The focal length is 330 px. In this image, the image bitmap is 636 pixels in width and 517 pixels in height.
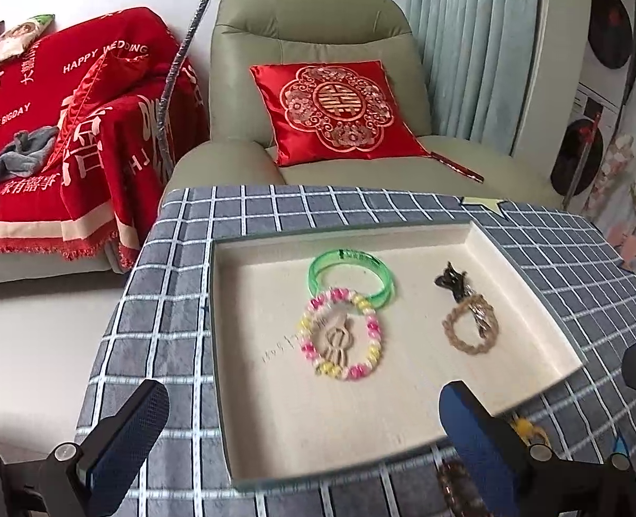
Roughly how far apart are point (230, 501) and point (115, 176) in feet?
2.412

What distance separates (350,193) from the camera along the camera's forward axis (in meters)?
0.442

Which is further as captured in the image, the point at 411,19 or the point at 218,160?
the point at 411,19

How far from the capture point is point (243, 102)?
0.902 meters

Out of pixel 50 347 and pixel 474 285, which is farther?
pixel 50 347

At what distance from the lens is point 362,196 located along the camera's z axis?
17.36 inches

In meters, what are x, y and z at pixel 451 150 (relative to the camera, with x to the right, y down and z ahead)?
(0.396, -0.327, 0.883)

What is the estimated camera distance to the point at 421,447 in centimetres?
15.8

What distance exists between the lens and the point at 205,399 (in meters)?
0.203

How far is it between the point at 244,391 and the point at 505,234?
0.393 meters

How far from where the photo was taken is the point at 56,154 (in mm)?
707

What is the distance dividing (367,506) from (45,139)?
4.060ft

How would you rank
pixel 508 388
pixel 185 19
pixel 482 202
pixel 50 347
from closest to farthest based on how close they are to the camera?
pixel 508 388 < pixel 482 202 < pixel 50 347 < pixel 185 19

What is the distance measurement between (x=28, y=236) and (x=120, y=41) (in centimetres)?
85.5

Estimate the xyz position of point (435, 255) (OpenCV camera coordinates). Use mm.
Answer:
(130, -5, 345)

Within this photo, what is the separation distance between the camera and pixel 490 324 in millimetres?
260

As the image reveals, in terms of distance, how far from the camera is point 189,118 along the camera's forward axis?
1139 mm

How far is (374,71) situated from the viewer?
91.5cm

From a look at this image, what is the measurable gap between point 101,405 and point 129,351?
51 millimetres

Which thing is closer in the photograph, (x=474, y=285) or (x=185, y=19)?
(x=474, y=285)

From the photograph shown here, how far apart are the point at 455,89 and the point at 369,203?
0.958 meters

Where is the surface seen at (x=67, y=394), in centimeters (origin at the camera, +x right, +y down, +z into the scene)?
(-72.4, 37.6, 67.5)

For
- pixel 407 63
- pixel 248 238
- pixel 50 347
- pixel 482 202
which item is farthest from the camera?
pixel 407 63
